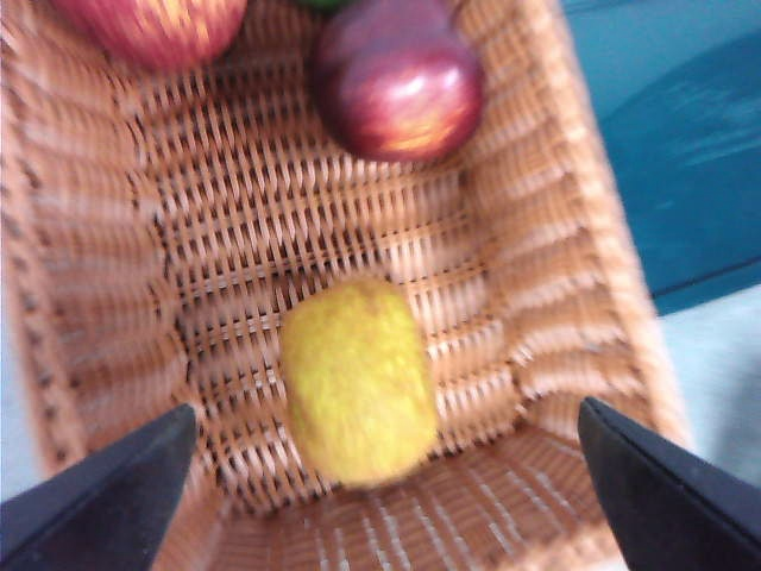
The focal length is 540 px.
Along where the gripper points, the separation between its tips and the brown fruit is 47mm.
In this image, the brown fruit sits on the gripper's left.
